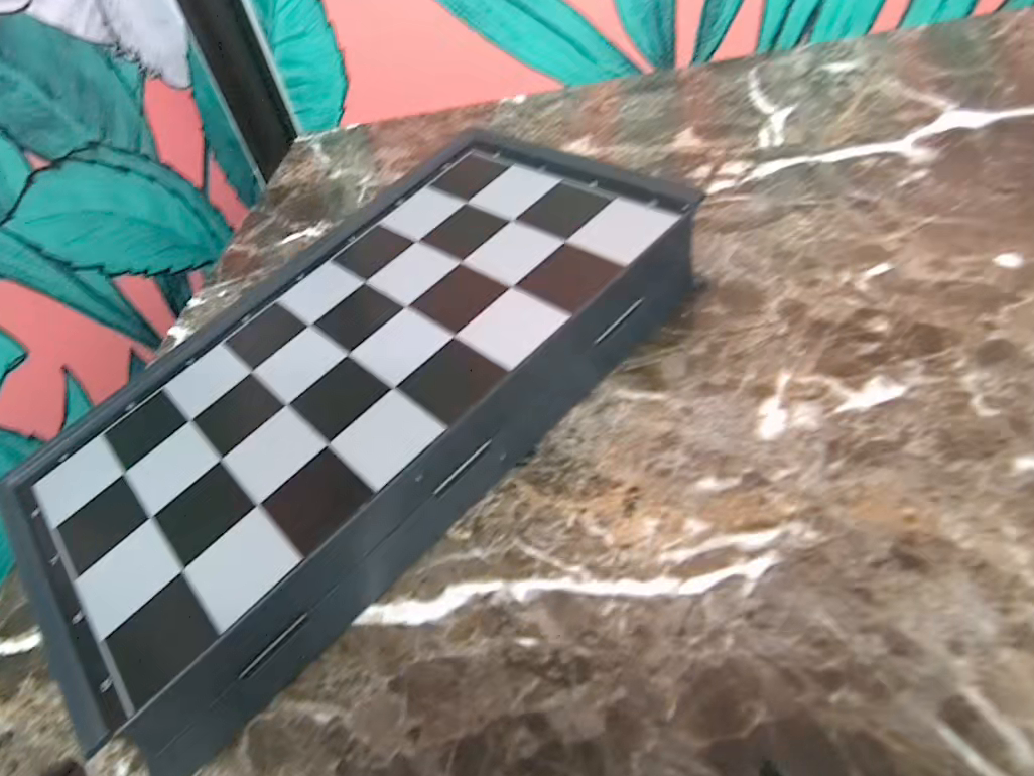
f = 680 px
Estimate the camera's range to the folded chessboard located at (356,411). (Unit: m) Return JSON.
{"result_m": 0.223}

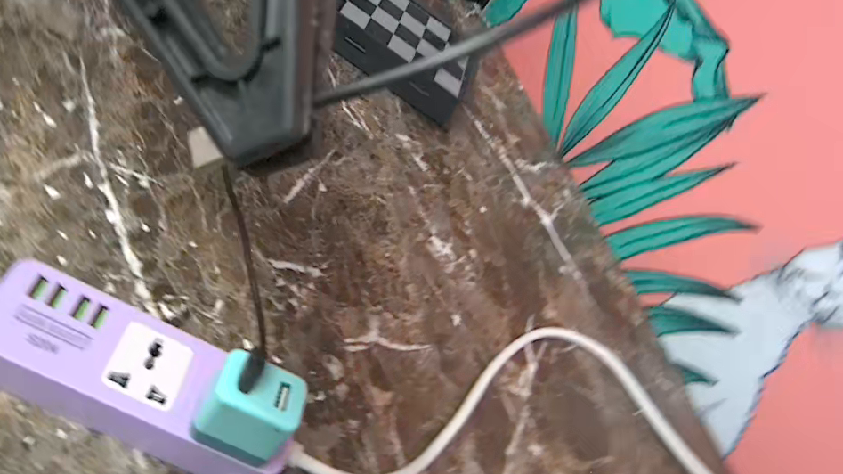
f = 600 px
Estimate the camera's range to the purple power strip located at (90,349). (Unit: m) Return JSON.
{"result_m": 0.283}

